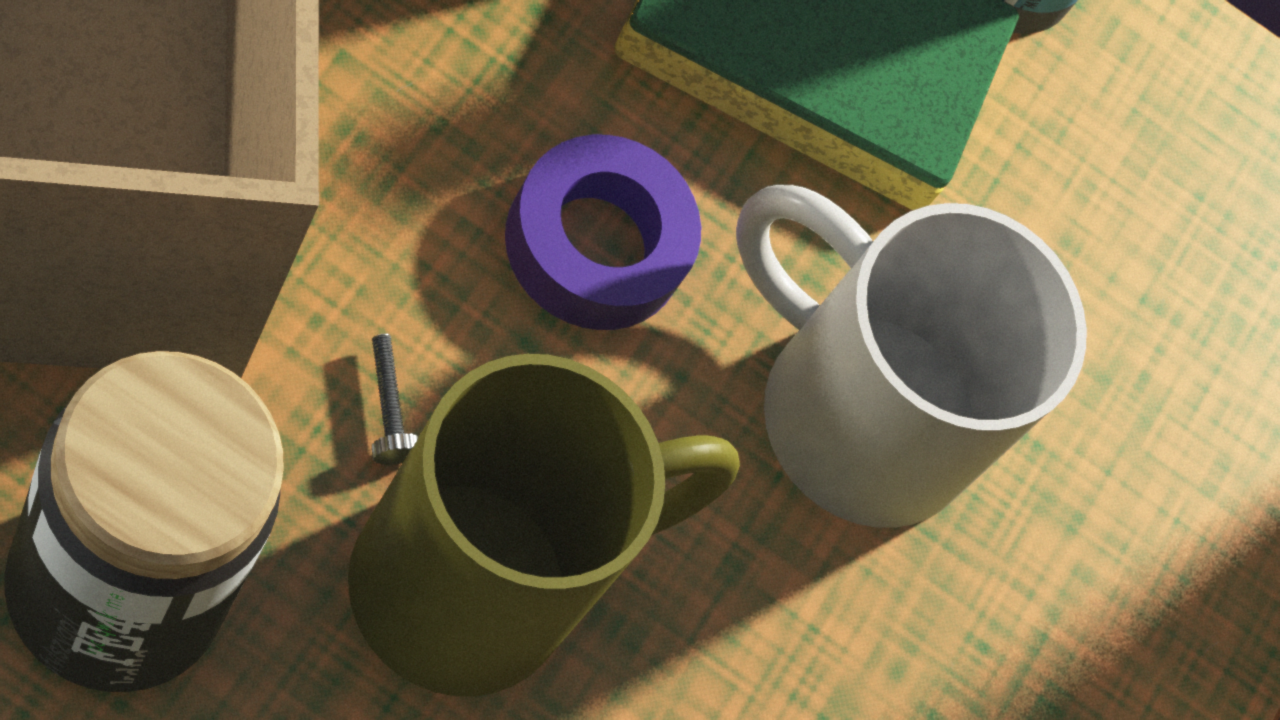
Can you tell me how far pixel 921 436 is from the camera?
0.893 m

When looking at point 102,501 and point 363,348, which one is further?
point 363,348

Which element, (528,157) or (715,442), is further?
(528,157)

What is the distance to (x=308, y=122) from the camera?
2.686 feet

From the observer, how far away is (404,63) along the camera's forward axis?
0.972 metres

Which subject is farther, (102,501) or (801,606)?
(801,606)

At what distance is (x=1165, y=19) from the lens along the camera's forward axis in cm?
106.1

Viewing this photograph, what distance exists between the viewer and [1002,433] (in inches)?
35.00

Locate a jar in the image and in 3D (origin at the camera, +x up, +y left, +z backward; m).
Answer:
(143, 520), at (-0.040, 0.123, -0.774)

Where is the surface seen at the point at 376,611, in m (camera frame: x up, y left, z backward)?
(-0.071, 0.074, -0.878)

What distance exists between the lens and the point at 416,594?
0.848m

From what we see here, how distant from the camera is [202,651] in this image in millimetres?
866

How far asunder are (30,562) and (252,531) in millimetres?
73

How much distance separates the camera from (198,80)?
946 mm

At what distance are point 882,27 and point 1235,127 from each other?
5.41 inches

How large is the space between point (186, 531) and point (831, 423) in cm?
22.1

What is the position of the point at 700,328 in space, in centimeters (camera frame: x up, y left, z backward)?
(1.0, -1.9, -96.5)

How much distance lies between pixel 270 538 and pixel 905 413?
18.5cm
